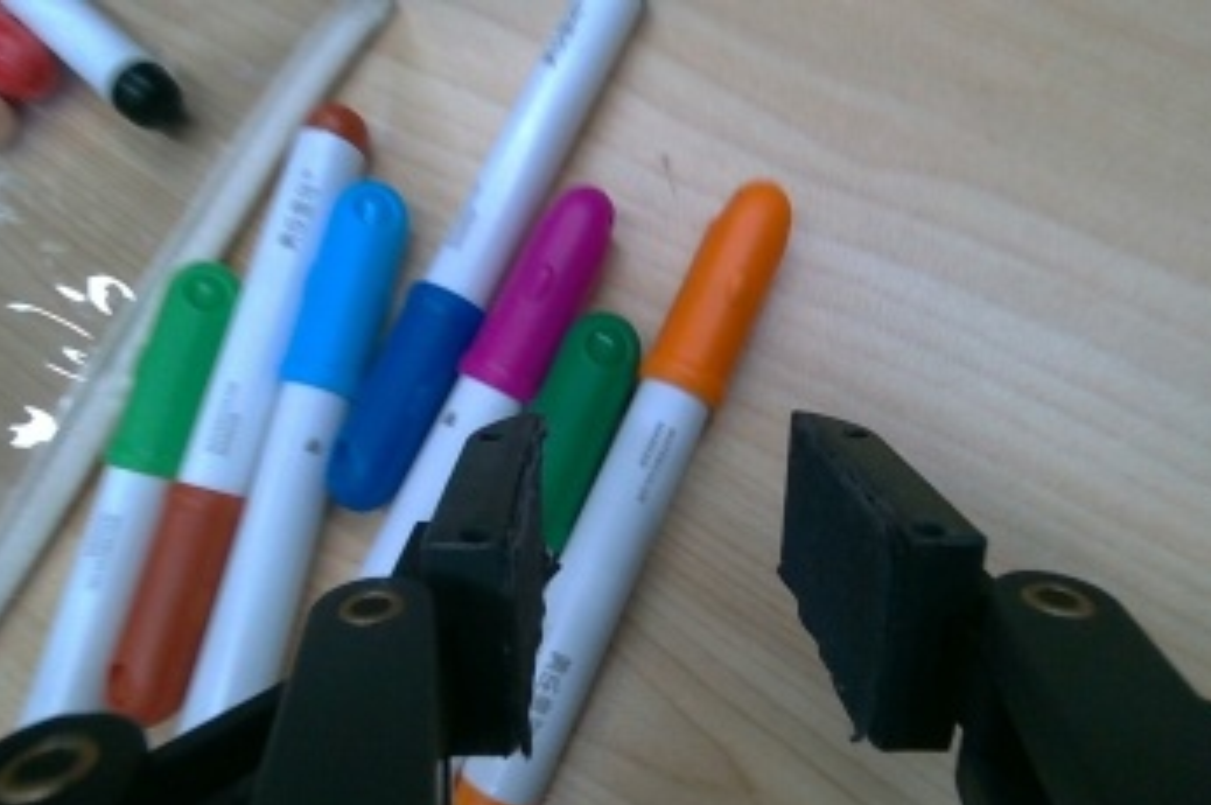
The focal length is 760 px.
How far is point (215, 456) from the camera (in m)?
0.152
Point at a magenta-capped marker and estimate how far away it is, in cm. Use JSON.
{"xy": [537, 323], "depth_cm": 15.1}
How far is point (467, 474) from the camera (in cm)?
8.7
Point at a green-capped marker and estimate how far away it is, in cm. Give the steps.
Pixel: (589, 411)
Opposite edges: (533, 412), (607, 445)
Apparent size = sqrt((607 - 533)**2 + (445 - 412)**2) = 81 px
Real size ~ 1.6 cm
Depth = focal length * real size / apparent size = 760 * 1.6 / 81 = 15.0 cm
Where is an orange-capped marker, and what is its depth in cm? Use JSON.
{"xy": [656, 456], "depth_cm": 14.3}
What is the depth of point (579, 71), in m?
0.163
